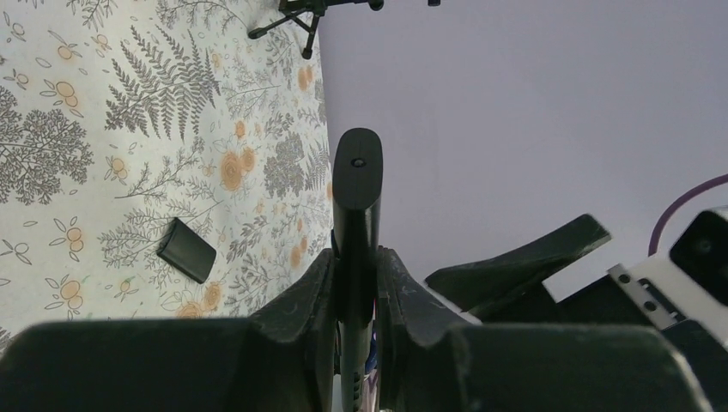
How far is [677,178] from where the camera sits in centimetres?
67.5

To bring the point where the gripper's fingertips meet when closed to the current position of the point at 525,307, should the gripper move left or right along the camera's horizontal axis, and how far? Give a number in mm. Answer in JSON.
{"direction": "right", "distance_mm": 108}

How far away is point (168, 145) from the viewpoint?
330 mm

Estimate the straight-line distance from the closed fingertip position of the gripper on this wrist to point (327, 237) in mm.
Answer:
625

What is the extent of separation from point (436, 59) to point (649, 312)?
2.013 ft

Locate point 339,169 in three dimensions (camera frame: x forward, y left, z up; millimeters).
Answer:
(105, 7, 11)

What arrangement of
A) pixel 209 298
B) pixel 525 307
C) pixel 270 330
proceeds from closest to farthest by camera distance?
pixel 270 330
pixel 525 307
pixel 209 298

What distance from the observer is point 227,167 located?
1.374 feet

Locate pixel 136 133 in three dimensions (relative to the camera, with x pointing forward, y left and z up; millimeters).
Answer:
(295, 186, 62)

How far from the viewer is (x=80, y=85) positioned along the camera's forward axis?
249 mm

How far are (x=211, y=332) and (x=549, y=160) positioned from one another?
30.99 inches

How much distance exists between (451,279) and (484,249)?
62.7 centimetres

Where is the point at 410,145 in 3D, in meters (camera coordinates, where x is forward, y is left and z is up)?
(0.769, -0.094, 0.134)

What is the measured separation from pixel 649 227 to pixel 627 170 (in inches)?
4.98

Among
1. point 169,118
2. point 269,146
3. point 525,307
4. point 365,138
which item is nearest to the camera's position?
point 365,138

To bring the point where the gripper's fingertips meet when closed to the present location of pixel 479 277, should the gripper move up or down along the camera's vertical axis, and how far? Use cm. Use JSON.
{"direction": "down", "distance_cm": 2.1}

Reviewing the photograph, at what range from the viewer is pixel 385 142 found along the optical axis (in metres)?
0.78

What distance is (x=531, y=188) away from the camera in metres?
0.74

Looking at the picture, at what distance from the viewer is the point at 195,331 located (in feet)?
0.11

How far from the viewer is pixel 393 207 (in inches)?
32.12

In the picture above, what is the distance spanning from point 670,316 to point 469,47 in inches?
24.10

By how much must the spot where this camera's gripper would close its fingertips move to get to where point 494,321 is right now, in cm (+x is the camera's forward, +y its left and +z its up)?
(10.2, -9.0, -5.7)

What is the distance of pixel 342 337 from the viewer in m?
0.14

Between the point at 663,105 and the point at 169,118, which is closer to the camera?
the point at 169,118

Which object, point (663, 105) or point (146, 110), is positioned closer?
point (146, 110)

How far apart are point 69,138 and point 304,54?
45.9 centimetres

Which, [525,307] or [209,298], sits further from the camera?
[209,298]
